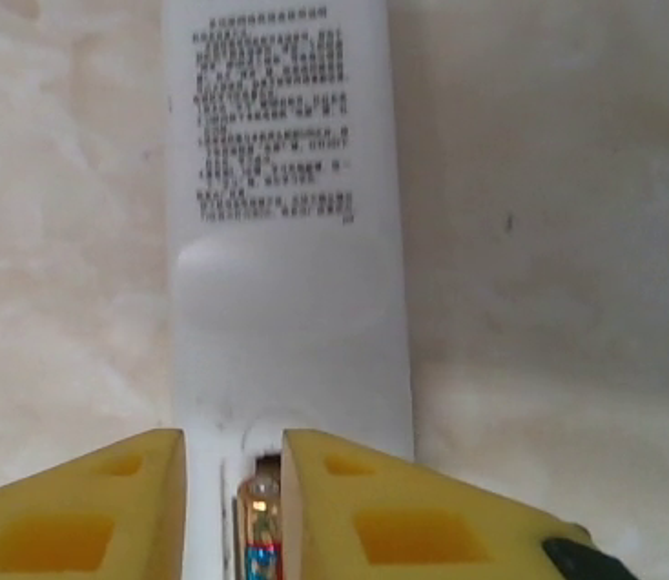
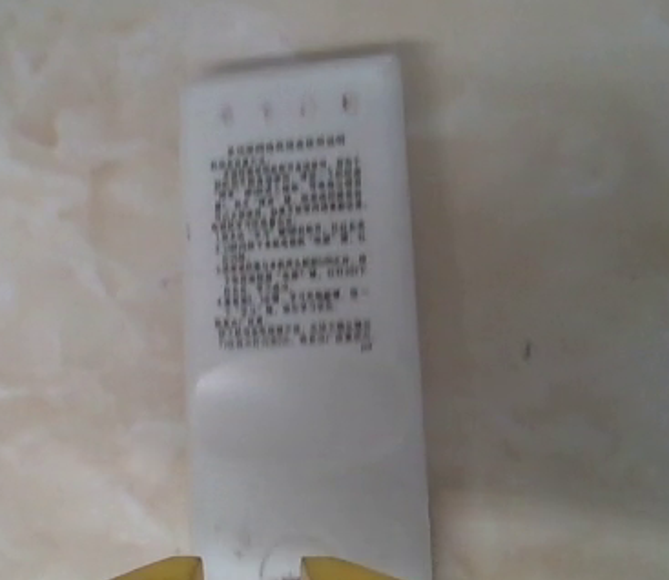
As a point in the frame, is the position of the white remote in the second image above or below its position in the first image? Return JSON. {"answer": "below"}
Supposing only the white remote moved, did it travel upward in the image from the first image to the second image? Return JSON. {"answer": "no"}
